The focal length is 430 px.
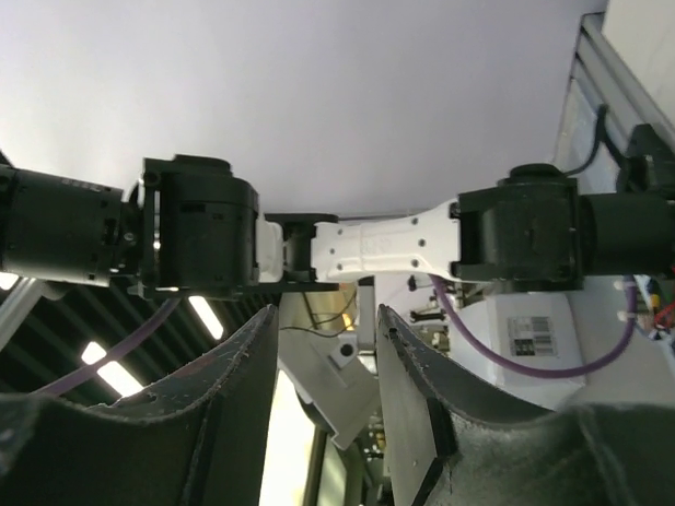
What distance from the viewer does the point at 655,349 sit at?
34.9cm

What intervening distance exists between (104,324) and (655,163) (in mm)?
3327

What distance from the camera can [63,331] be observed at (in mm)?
2753

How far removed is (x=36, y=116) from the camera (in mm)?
687

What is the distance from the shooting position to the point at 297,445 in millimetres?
4042

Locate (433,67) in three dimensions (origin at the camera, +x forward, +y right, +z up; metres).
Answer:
(0.558, 0.126, 0.243)

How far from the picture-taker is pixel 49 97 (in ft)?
2.159

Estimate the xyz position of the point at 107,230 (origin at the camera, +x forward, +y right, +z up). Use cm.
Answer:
(22.7, -12.2, 1.2)

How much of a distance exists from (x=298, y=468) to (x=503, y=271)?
13.958 feet

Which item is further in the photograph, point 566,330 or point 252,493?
point 566,330

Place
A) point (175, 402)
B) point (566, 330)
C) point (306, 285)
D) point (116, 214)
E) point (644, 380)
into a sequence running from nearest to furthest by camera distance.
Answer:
point (175, 402), point (116, 214), point (644, 380), point (306, 285), point (566, 330)

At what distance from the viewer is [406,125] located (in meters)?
0.626

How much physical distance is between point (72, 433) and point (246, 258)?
0.763ft

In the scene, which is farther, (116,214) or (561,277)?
(561,277)

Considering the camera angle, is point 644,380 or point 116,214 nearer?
point 116,214

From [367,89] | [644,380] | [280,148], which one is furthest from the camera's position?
[280,148]

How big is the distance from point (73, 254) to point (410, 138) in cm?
51.6

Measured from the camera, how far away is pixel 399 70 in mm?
567

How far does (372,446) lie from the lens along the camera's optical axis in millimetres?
3882

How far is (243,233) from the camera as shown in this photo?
26.2cm

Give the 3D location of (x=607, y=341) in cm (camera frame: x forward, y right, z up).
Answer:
(44.6, 28.5, -9.3)

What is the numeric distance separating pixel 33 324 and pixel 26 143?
2.220m
